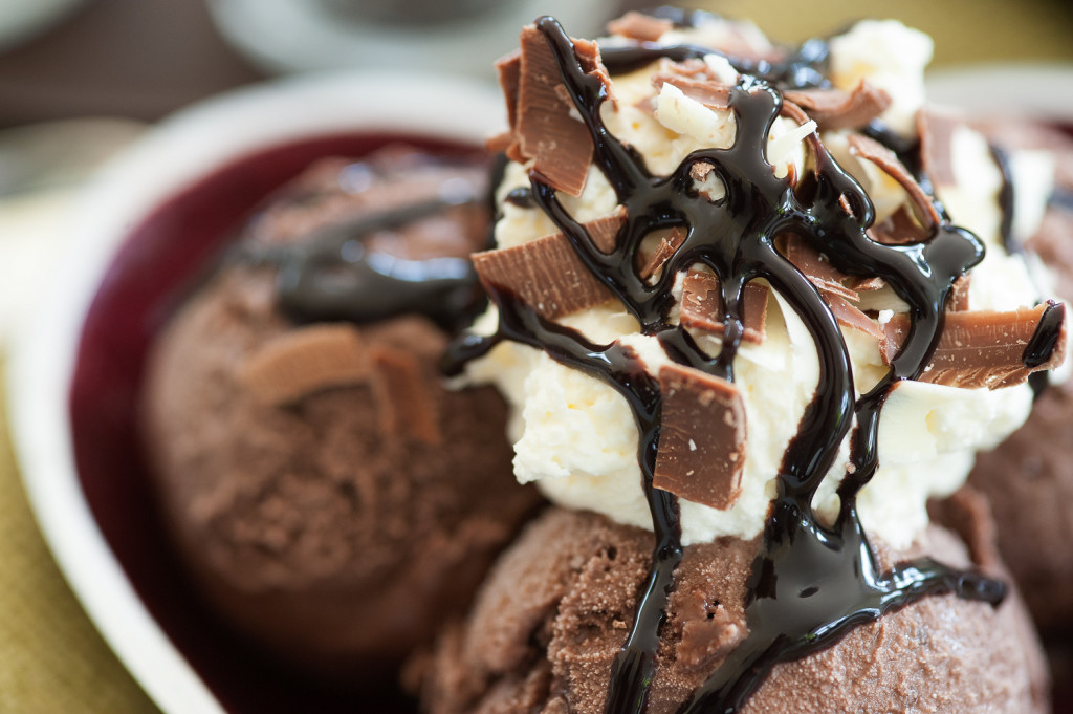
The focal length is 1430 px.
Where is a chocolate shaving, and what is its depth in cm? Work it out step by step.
Position in the image: (983, 347)
Opposite edges: (882, 353), (1065, 341)
Apparent size = √((1065 − 882)² + (353 − 341)²) = 183 px
True size ≈ 1.5 cm
Depth = focal length × true size ÷ apparent size = 1430 × 1.5 ÷ 183 = 11.7 cm
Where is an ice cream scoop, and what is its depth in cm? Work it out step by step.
Position in the image: (337, 417)
Opposite edges: (320, 675), (354, 160)
Apparent size = √((354 − 320)² + (675 − 160)²) = 516 px
True size ≈ 5.3 cm
Depth = focal length × true size ÷ apparent size = 1430 × 5.3 ÷ 516 = 14.7 cm
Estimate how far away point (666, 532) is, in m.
0.120
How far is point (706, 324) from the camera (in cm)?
11.5
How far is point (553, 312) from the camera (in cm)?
12.5
